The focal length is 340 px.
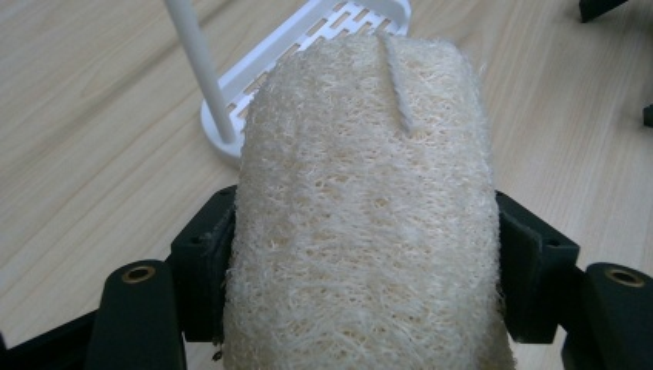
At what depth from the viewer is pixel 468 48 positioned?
0.779 feet

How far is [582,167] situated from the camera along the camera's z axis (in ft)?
0.645

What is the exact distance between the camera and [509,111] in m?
0.213

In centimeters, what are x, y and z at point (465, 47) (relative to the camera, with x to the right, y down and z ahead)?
(9.9, -9.9, 23.8)

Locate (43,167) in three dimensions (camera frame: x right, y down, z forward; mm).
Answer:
(-156, -10, 183)

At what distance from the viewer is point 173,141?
0.193 m

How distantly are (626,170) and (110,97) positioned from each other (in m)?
0.315

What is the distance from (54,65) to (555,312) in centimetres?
28.6

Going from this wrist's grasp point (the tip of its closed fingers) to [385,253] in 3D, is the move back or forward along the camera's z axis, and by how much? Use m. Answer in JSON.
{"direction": "back", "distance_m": 0.055}

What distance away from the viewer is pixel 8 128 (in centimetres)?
19.2

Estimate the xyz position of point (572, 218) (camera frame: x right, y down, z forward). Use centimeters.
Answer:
(13.5, 1.8, 18.2)

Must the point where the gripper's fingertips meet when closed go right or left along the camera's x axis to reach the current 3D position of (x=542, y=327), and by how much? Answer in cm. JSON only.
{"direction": "right", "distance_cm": 3.6}

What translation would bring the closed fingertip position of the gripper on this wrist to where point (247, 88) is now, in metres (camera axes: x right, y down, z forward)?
(-0.059, -0.067, 0.093)

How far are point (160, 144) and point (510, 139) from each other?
0.208 m

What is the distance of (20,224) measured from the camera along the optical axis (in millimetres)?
168

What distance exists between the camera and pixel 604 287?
60 millimetres

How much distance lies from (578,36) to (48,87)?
36.6 centimetres

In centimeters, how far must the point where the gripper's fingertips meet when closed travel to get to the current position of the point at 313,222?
5.2

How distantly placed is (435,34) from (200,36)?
0.185 m

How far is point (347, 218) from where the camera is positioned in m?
0.061

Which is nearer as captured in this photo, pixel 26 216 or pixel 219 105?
pixel 219 105

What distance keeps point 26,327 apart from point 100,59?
0.163 m

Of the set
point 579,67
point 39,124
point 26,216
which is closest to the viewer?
point 26,216

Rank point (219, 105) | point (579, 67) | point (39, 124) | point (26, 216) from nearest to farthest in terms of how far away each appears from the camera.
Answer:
1. point (219, 105)
2. point (26, 216)
3. point (39, 124)
4. point (579, 67)

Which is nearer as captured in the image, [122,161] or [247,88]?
[122,161]

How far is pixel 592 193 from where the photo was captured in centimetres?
18.9

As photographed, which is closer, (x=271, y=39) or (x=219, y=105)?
(x=219, y=105)
